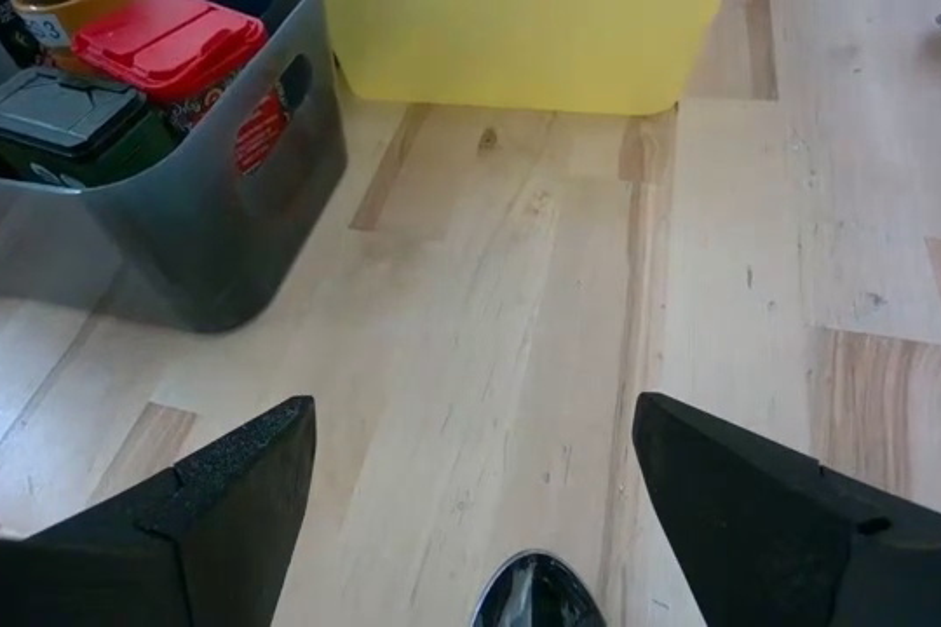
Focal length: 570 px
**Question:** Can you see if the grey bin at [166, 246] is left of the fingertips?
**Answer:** yes

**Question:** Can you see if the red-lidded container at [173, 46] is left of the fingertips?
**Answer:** yes

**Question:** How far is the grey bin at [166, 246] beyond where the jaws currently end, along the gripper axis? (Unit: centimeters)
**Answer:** It's 8.1 centimeters.

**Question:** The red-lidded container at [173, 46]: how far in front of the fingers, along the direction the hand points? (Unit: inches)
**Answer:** 4.2 inches more.

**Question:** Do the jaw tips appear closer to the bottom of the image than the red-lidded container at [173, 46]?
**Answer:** Yes.

